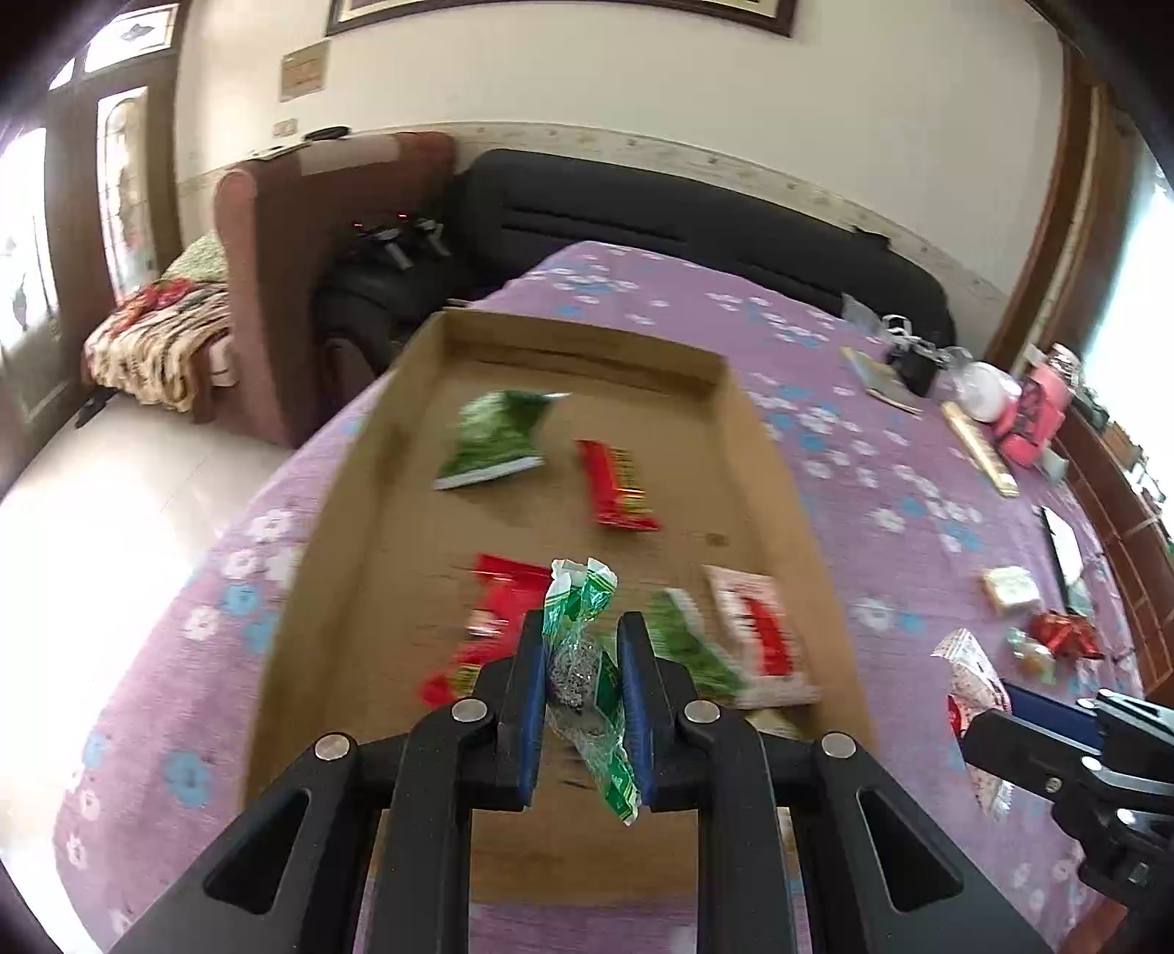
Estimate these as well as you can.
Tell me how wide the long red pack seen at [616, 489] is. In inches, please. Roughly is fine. Close to 1 in.
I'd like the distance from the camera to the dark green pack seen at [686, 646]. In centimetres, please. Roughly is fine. It's roughly 15 cm from the lens.
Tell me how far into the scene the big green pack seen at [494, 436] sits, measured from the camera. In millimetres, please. The big green pack seen at [494, 436] sits about 202 mm away.
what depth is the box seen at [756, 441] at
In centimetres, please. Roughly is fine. Roughly 25 cm from the viewpoint.
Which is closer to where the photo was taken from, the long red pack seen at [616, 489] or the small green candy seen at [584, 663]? I'd say the small green candy.
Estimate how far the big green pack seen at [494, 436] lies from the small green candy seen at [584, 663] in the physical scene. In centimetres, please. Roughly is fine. About 12 cm.
